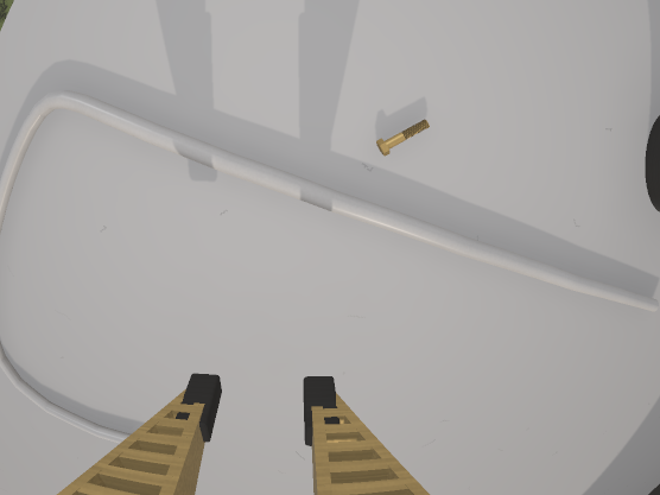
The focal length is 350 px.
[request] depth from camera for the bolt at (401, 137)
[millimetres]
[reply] 99
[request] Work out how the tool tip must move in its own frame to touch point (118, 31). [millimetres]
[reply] left 49 / up 110 / forward 30
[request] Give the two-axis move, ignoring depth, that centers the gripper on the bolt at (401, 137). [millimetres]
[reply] right 42 / up 71
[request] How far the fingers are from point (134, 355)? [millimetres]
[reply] 66
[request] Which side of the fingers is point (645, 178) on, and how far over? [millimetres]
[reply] right 165
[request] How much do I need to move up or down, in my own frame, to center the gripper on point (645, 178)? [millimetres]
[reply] up 69
